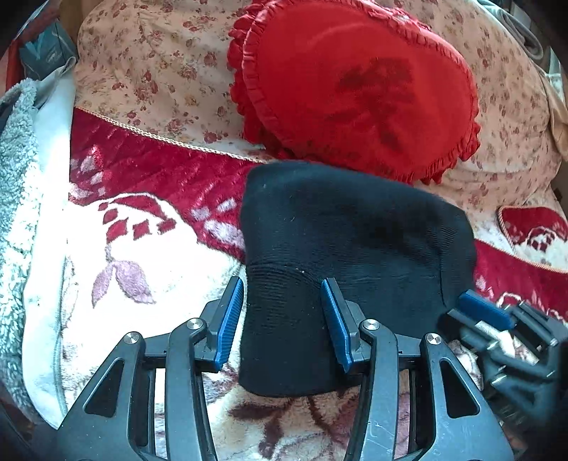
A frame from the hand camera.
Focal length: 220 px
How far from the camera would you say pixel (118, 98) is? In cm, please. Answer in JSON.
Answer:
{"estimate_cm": 28}
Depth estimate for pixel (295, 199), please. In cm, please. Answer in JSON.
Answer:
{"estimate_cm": 14}
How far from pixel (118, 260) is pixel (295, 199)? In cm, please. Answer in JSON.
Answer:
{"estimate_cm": 17}
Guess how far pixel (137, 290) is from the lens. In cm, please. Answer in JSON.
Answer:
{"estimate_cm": 15}
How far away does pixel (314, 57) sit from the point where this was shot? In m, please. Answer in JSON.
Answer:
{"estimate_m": 0.19}
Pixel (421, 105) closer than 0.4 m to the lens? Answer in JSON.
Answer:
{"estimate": true}
